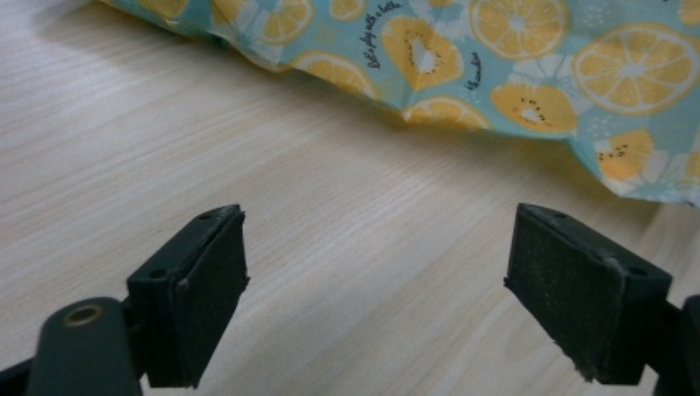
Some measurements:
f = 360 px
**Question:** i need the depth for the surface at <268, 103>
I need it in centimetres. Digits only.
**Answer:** 18.7

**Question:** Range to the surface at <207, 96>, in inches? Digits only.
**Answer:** 7.3

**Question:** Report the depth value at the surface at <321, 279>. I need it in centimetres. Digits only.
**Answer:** 13.9

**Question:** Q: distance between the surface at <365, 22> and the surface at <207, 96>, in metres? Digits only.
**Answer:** 0.090

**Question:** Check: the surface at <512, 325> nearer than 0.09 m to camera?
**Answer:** no

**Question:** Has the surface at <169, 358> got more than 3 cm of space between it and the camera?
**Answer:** yes

